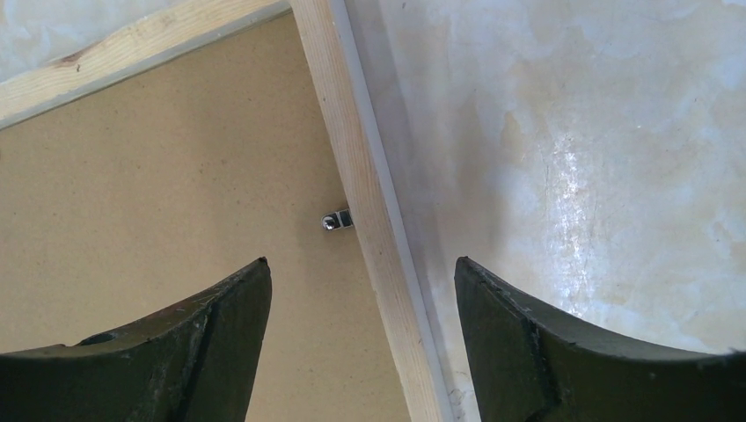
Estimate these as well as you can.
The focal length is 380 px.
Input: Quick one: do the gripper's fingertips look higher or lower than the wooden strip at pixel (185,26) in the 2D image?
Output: Lower.
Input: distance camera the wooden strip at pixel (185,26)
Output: 15.4 centimeters.
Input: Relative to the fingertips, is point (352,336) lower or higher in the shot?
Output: Lower.
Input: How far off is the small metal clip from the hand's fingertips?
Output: 3.1 centimeters.
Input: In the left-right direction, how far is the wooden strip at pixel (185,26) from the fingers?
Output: Left 7.3 centimeters.
